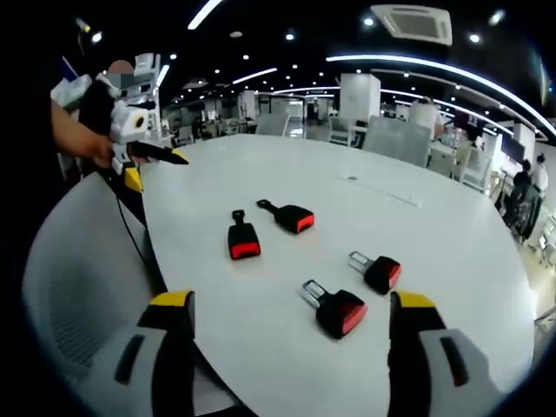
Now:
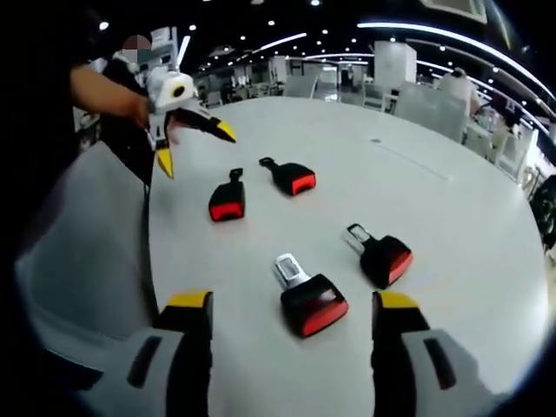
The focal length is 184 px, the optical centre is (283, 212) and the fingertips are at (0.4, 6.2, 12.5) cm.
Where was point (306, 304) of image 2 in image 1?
[337, 311]
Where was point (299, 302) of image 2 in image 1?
[332, 311]
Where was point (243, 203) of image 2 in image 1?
[258, 242]
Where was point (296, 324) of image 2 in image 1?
[332, 329]
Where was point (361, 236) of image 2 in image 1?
[361, 260]
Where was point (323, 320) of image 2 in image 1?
[352, 322]
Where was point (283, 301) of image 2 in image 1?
[317, 314]
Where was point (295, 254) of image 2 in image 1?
[314, 280]
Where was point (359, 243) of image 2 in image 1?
[360, 265]
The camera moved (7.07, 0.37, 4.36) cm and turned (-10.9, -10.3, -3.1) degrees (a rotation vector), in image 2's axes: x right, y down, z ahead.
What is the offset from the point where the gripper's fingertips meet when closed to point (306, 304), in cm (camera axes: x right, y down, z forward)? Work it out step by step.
Same point in image 1: (337, 311)
Lens distortion: too large to triangulate
Estimated depth ≈ 14.0 cm
Right of the camera ≈ 1.9 cm
Down from the camera ≈ 7.7 cm
Offset = (right, down, depth) - fingertips = (1.9, 7.7, 14.0) - (0.4, 6.2, 12.5) = (1.5, 1.5, 1.5) cm
Would closing now pinch that exact spot? maybe
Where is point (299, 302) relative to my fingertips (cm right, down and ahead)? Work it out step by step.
Same point in image 1: (332, 311)
Lens distortion: too large to triangulate
Estimated depth ≈ 14.2 cm
Right of the camera ≈ 1.3 cm
Down from the camera ≈ 7.6 cm
Offset = (right, down, depth) - fingertips = (1.3, 7.6, 14.2) - (0.4, 6.2, 12.5) = (0.9, 1.4, 1.7) cm
Would closing now pinch that exact spot? no
